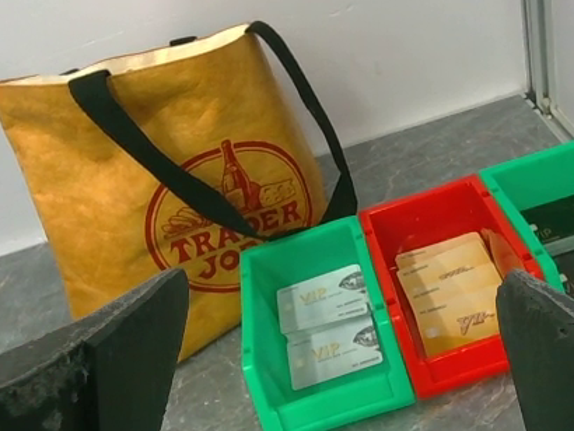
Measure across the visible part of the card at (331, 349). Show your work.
Actual size ≈ 4.7 cm
Edge pixels: (325, 329), (339, 375)
Size in the image = sqrt((339 - 325)^2 + (375 - 329)^2) = 48 px
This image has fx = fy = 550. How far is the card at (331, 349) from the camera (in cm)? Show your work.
Depth = focal length * actual size / size in the image = 550 * 4.7 / 48 = 53.9 cm
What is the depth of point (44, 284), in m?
0.73
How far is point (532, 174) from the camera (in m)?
0.53
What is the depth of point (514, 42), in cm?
74.9
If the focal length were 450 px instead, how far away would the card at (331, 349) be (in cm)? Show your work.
Depth = focal length * actual size / size in the image = 450 * 4.7 / 48 = 44.1 cm
